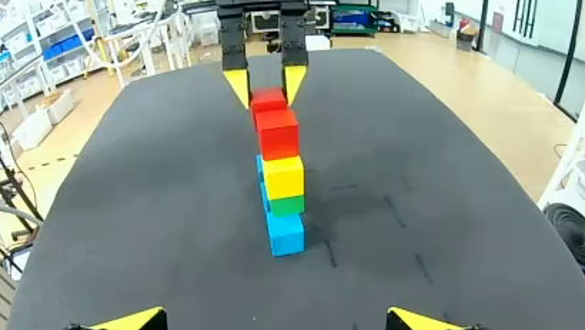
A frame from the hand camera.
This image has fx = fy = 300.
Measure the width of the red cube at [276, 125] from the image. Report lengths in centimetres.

3.0 cm

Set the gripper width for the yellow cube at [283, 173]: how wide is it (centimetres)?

2.9 cm

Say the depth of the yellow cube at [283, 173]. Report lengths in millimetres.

234 mm

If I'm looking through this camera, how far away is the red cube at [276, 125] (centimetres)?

22.1 cm

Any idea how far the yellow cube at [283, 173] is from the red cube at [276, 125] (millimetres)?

38 mm

